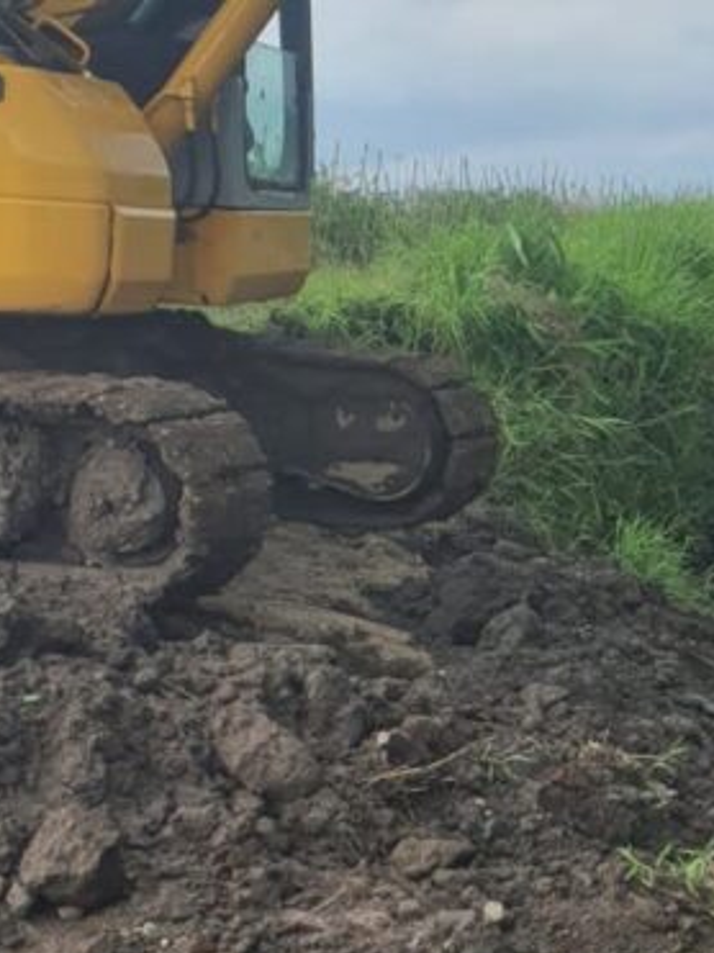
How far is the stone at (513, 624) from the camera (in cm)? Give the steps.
Opposite edges: (477, 646), (539, 614)
True size: about 26.8 cm
Size in the image = sqrt((539 - 477)^2 + (646 - 614)^2) = 70 px
Focal length: about 2200 px
Distance = focal length * true size / size in the image = 2200 * 26.8 / 70 = 842.3 cm
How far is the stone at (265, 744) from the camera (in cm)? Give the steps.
Opposite edges: (213, 714), (308, 793)
True size: about 33.4 cm
Size in the image = sqrt((308 - 213)^2 + (793 - 714)^2) = 124 px
Distance = focal length * true size / size in the image = 2200 * 33.4 / 124 = 592.6 cm
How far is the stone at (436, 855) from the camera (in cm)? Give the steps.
Opposite edges: (387, 857), (473, 857)
True size: about 22.6 cm
Size in the image = 473 - 387 = 86 px
Distance = focal length * true size / size in the image = 2200 * 22.6 / 86 = 578.1 cm
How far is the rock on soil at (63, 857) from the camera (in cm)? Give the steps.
Opposite edges: (13, 878), (127, 877)
True size: about 27.6 cm
Size in the image = sqrt((127 - 13)^2 + (878 - 877)^2) = 114 px
Distance = focal length * true size / size in the image = 2200 * 27.6 / 114 = 532.6 cm
